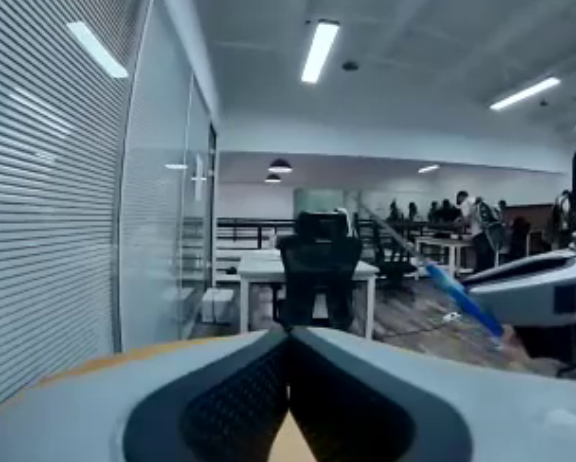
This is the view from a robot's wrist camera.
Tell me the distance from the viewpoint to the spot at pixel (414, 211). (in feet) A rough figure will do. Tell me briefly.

Depth: 17 feet.

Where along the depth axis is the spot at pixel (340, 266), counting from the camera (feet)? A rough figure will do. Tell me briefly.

About 6 feet from the camera.

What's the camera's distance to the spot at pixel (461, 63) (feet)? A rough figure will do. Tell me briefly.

Looks like 12 feet.

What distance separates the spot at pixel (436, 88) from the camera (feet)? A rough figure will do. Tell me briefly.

Around 15 feet.

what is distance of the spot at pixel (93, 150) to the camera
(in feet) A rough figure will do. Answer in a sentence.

The depth is 3 feet.

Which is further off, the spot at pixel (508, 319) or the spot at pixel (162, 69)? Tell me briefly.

The spot at pixel (162, 69).

